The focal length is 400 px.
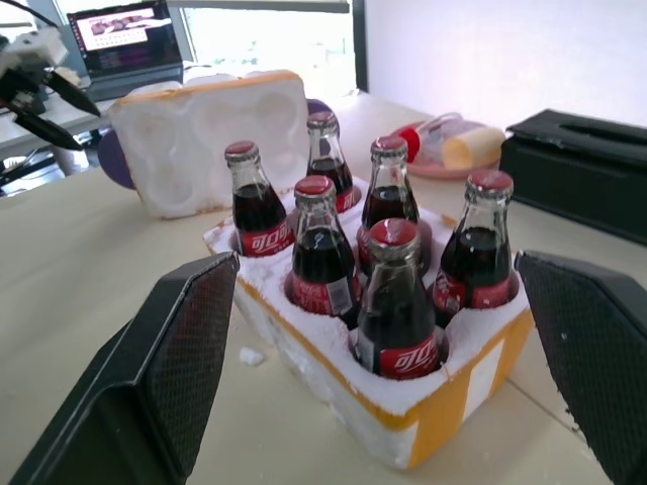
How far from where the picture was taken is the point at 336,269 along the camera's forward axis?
0.280m

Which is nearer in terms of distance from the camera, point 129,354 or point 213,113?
point 129,354

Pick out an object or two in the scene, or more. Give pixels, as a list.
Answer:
- laptop [122,34]

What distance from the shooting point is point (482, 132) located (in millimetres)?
589

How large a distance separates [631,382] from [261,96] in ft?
1.708

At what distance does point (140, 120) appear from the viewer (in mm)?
504

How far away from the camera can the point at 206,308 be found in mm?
80

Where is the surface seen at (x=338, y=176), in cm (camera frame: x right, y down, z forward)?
(1.9, -6.4, 39.0)

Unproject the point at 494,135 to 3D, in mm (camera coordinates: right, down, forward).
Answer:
(262, -158, 590)

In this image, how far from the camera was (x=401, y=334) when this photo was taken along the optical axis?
22.6 cm

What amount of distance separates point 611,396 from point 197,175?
557 mm

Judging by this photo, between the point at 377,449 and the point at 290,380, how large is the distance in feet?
0.365

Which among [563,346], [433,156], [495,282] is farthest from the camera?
[433,156]

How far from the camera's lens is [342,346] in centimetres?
25.2

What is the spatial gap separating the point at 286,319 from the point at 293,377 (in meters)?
0.102

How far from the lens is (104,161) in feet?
1.850

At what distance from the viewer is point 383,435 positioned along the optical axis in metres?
0.238

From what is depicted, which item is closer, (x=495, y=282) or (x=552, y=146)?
(x=495, y=282)
